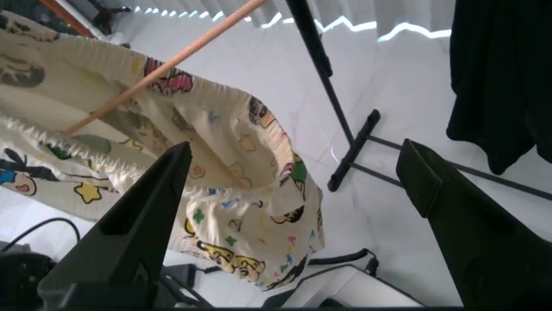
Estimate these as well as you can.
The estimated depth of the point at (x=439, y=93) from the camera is 113 cm.
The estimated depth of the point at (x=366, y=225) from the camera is 104 cm.
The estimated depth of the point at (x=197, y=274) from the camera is 124 cm.
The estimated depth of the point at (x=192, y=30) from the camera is 226 cm.
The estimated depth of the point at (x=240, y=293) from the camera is 112 cm.
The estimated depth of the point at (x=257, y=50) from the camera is 178 cm.
